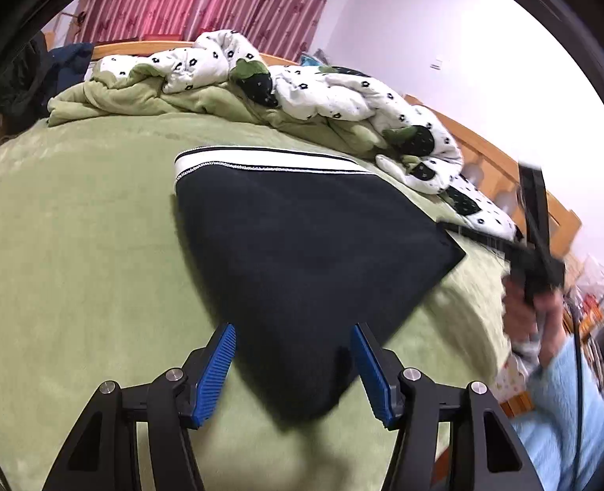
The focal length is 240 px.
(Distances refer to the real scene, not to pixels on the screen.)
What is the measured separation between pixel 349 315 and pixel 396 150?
2.601 ft

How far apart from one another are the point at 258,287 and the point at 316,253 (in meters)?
0.06

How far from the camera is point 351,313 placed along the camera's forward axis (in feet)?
0.53

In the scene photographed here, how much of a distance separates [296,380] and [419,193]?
31.48 inches

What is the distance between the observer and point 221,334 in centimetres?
10.0

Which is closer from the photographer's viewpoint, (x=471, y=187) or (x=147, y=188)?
(x=147, y=188)

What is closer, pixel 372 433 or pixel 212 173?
pixel 372 433

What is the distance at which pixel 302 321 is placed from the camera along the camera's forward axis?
0.15 meters

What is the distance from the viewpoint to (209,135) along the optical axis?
486mm

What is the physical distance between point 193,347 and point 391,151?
86.2 cm

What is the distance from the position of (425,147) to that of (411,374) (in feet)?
2.87

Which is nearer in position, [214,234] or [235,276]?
[235,276]

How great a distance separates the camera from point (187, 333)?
0.525ft

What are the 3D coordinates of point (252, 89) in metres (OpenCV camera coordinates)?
(-0.142, -0.475, 0.612)

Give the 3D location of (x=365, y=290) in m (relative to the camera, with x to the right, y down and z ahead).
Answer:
(0.050, 0.034, 0.181)

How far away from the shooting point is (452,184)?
3.051 feet

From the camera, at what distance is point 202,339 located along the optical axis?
161mm

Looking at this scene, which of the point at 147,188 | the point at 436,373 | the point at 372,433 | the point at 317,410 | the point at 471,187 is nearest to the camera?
the point at 317,410

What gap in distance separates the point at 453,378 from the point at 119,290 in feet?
1.17

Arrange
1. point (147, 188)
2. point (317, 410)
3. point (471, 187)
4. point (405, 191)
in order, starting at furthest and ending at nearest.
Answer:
1. point (471, 187)
2. point (405, 191)
3. point (147, 188)
4. point (317, 410)

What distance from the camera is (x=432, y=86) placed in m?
1.18

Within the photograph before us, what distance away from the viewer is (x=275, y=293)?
15.5 cm

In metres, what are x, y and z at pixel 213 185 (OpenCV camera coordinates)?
(-0.084, -0.059, 0.219)
